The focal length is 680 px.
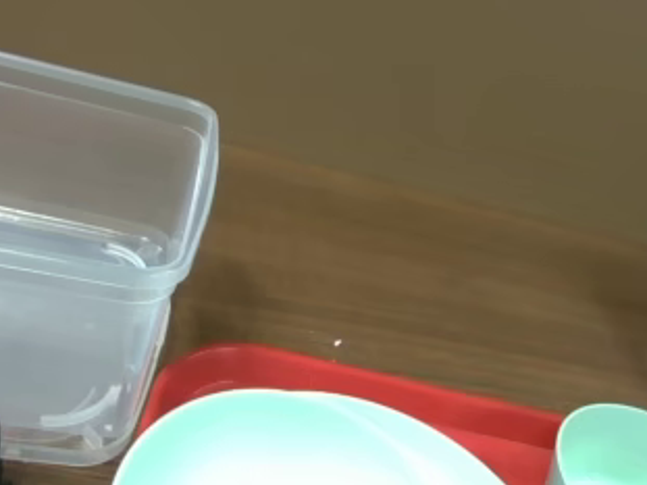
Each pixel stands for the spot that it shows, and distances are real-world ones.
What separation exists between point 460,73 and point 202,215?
37.7 cm

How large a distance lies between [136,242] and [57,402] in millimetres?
133

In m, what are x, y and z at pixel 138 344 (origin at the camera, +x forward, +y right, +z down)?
(0.293, -0.080, 0.044)

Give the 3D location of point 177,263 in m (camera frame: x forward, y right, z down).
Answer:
(0.245, -0.052, 0.008)

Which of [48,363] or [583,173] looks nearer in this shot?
[48,363]

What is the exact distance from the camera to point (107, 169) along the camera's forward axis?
397mm

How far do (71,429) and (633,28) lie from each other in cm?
54.1

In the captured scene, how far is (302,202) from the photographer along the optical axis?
1.790 ft

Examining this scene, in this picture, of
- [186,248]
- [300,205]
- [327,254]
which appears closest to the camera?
[186,248]

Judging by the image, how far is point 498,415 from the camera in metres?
0.373

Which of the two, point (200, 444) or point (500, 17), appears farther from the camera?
point (500, 17)

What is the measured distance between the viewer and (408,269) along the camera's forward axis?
505 millimetres

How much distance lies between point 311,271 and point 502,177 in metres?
0.266

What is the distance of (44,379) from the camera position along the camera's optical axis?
306 mm

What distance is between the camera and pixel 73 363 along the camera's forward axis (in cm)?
29.9

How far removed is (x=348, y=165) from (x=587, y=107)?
0.225m

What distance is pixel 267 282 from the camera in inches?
17.37

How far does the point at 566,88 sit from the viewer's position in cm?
60.1

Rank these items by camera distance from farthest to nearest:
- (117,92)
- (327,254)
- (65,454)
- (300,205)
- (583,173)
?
(583,173)
(300,205)
(327,254)
(117,92)
(65,454)

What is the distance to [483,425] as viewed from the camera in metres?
0.371

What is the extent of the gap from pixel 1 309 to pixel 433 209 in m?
0.416

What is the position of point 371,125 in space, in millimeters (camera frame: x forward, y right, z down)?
(609, 43, -105)
